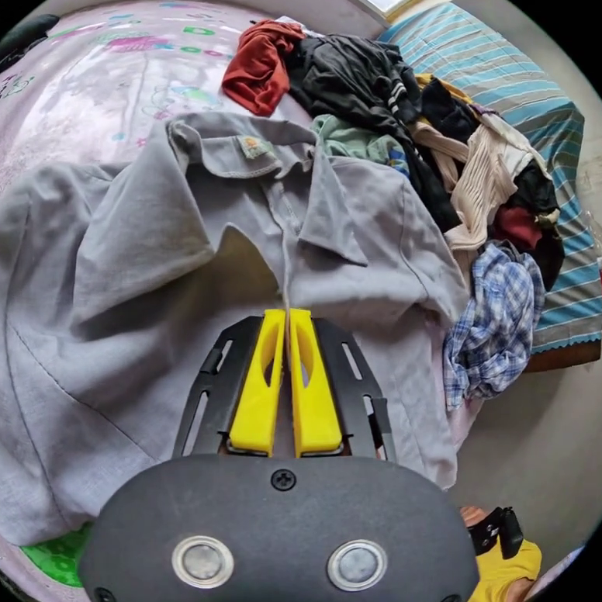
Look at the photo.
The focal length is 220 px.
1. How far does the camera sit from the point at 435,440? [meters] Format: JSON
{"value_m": 0.310}
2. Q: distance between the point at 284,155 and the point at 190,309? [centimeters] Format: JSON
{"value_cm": 20.1}
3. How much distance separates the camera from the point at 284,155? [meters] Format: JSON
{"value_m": 0.223}
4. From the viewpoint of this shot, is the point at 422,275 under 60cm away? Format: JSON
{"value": true}
